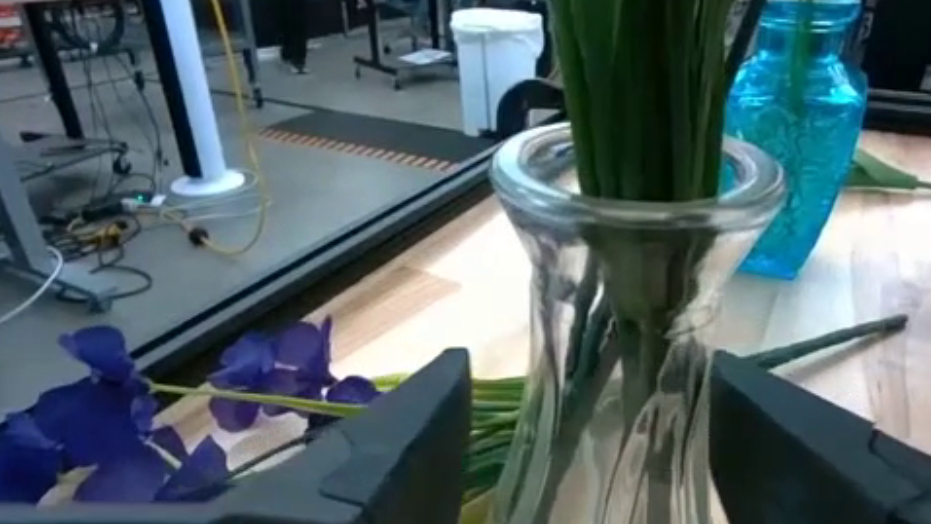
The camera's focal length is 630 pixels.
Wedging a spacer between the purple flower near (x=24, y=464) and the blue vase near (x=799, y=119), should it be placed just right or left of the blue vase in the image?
Left
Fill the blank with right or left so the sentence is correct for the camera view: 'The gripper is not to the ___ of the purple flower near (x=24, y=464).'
Left
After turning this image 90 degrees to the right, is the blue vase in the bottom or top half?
Bottom
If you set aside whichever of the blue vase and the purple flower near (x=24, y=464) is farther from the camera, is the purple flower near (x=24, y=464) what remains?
Yes
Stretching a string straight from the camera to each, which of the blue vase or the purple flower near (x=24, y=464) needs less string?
The purple flower
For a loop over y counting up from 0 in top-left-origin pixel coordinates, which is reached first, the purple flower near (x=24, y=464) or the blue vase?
The blue vase
